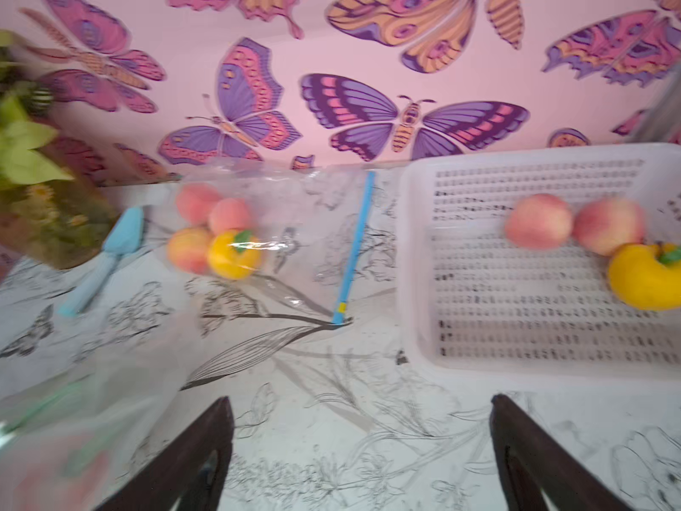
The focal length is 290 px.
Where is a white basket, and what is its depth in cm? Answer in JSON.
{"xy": [516, 316], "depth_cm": 36.2}
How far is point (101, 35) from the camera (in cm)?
42.3
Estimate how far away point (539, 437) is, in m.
0.074
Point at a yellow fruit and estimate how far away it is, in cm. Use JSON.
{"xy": [655, 286], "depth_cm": 30.2}
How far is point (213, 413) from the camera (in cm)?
8.5
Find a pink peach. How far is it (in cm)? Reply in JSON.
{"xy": [198, 196], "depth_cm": 45.8}
